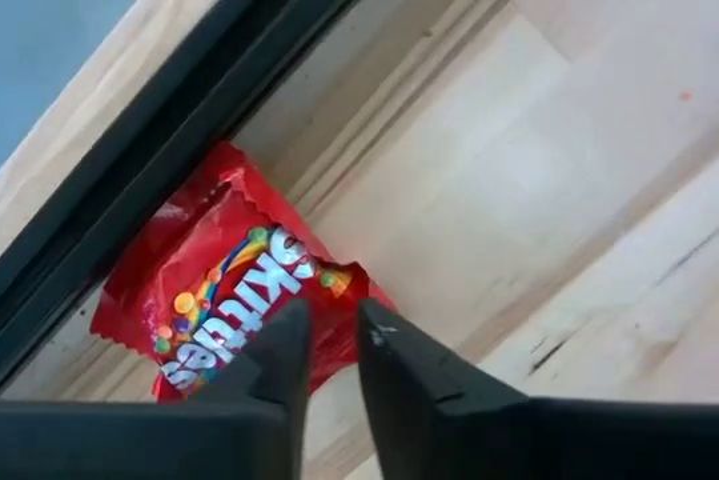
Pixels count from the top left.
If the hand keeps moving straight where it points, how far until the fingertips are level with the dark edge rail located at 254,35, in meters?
The forward distance from the fingertips along the gripper's pointing direction to the dark edge rail located at 254,35 is 0.018 m.
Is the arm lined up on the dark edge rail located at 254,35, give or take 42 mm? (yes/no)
No
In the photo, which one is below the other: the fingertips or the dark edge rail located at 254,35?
In the photo, the fingertips are below the dark edge rail located at 254,35.
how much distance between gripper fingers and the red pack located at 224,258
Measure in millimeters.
The Euclidean distance from the gripper fingertips to the red pack located at 224,258 is 33 mm.
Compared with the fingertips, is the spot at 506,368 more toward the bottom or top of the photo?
The spot at 506,368 is closer to the bottom edge than the fingertips.
